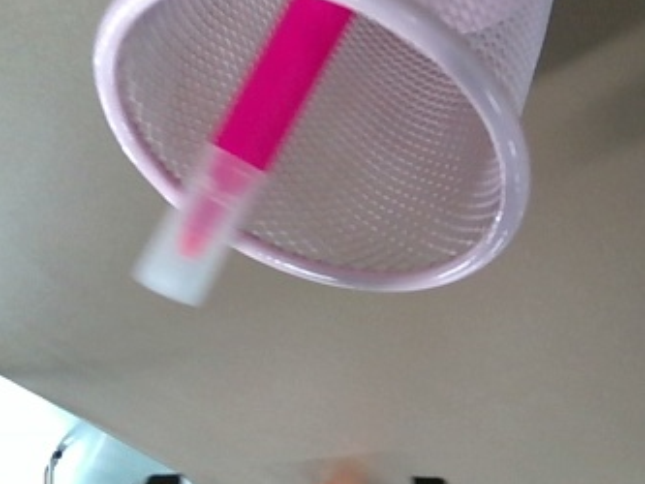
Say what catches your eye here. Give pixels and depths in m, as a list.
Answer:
- pink cup (357, 51): 0.215 m

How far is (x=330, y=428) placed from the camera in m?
0.536

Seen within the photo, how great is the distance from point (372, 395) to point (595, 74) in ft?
0.943

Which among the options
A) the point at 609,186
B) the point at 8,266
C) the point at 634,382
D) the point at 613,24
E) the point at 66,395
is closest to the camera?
the point at 613,24

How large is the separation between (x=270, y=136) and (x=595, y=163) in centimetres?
14.9

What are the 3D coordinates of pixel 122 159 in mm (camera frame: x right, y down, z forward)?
(-92, -38, 348)

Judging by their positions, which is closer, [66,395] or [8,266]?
[8,266]

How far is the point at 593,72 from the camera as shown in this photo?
0.726 feet

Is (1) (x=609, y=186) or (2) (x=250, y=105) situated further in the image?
(1) (x=609, y=186)

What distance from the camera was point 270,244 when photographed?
18.0 centimetres

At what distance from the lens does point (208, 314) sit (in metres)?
0.452

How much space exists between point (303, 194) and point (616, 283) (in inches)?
6.44

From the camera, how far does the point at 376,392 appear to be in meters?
0.458

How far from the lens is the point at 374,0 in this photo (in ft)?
0.366

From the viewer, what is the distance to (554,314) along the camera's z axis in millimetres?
328

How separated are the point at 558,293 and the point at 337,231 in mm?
161

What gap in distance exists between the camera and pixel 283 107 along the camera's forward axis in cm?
13.9

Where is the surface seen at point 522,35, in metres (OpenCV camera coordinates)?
(0.037, -0.038, 0.138)
